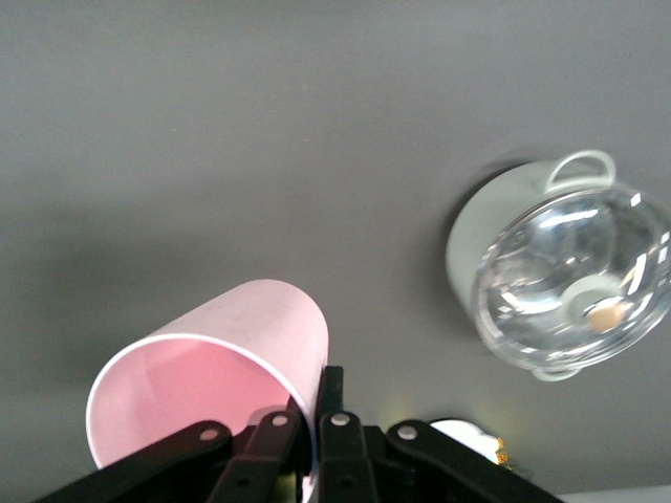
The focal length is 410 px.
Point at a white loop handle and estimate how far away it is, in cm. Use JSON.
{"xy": [604, 178], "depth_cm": 42.5}
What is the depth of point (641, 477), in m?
0.829
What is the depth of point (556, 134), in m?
0.518
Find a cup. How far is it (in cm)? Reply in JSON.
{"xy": [229, 362], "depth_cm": 19.9}
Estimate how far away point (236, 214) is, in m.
0.554
